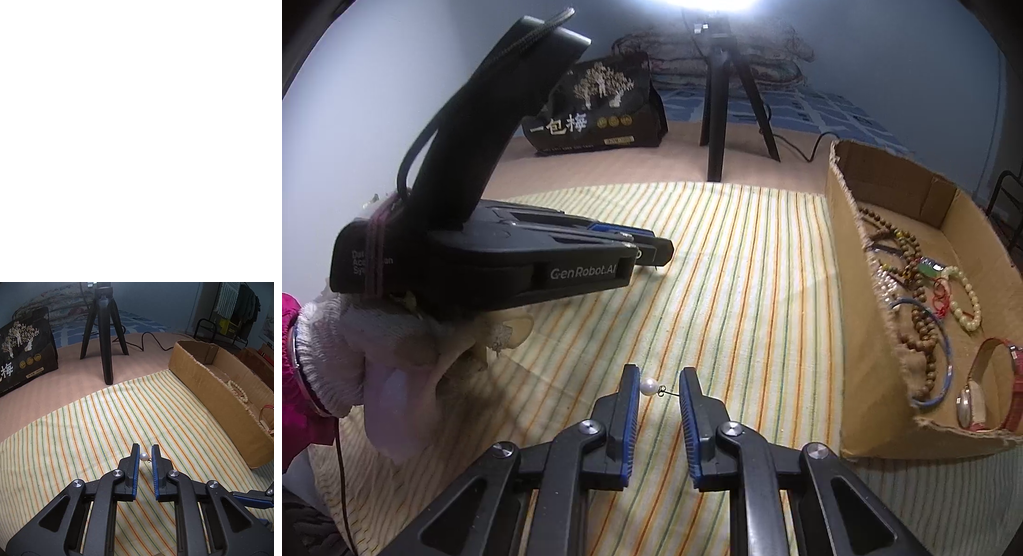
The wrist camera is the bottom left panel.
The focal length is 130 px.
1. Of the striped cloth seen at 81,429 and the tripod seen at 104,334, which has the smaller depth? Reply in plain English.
For the striped cloth seen at 81,429 versus the tripod seen at 104,334, closer to the camera is the striped cloth.
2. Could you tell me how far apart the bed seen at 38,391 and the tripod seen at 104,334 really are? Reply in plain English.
Going straight from the bed seen at 38,391 to the tripod seen at 104,334 covers 15.9 centimeters.
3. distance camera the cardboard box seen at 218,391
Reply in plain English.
The z-distance from the camera to the cardboard box seen at 218,391 is 14.9 centimeters.
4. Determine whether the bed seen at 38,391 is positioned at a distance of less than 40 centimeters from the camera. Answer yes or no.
Yes
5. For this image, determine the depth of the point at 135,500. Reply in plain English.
The point at 135,500 is at a depth of 11.1 centimeters.
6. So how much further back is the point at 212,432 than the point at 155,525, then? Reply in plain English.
Behind the point at 155,525, at a greater camera distance, sits the point at 212,432, by 7.0 centimeters.
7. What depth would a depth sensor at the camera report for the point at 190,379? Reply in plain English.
The point at 190,379 has a depth from the camera of 19.9 centimeters.
